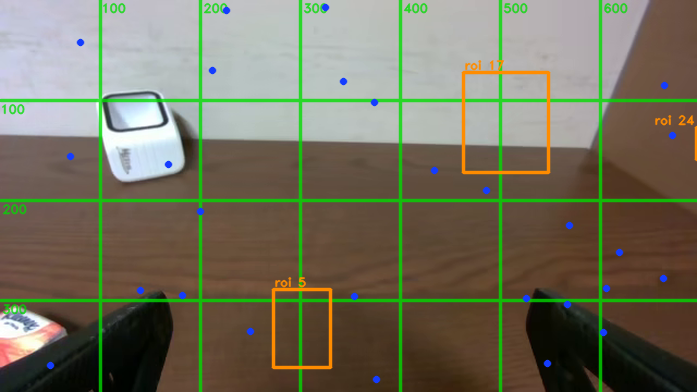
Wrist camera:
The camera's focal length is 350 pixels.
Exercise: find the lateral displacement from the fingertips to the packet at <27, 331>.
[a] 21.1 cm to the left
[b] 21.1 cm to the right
a
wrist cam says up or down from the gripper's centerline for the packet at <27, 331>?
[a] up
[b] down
b
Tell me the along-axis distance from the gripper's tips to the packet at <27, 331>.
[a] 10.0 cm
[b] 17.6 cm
a
